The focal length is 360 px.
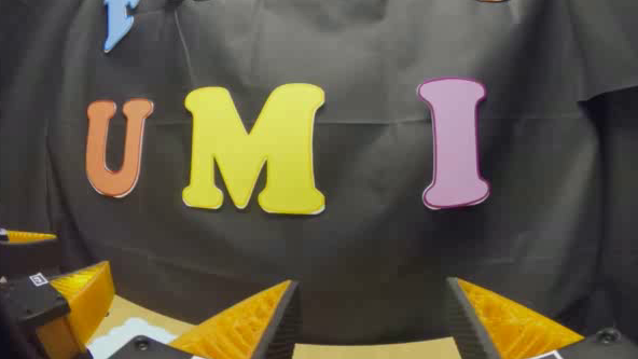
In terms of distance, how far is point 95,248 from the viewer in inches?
35.93

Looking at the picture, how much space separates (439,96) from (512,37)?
10.89 inches

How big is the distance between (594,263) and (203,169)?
3.556ft

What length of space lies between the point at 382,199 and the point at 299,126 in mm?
263

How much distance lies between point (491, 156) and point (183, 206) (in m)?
0.76

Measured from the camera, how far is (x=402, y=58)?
0.76 meters

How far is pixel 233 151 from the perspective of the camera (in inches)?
31.98

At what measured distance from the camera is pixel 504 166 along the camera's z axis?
2.478 ft

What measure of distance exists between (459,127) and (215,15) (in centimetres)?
68.5

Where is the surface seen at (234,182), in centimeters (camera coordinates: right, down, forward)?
(-19.9, 0.9, 81.3)

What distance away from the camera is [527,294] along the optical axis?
0.75 meters

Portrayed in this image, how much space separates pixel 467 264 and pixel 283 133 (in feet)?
1.82

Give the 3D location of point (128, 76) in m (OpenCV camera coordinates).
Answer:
(-0.554, -0.319, 0.864)

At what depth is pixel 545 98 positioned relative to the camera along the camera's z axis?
74.0cm

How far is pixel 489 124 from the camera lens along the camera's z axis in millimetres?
746

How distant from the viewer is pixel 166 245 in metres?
0.87

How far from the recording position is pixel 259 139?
0.81 meters

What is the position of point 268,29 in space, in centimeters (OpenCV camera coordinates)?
(-13.2, -41.2, 79.2)
